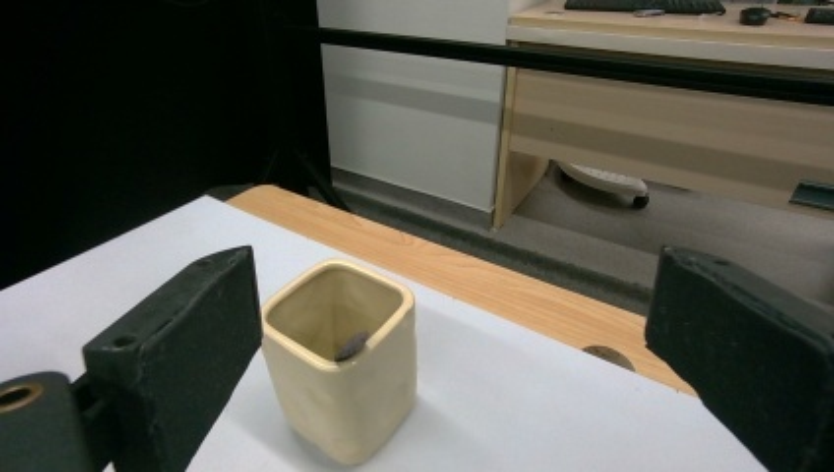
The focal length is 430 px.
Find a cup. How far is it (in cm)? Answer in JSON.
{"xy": [351, 417], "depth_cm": 24.6}
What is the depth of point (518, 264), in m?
1.477
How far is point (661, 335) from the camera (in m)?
0.084
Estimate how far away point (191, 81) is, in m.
1.224
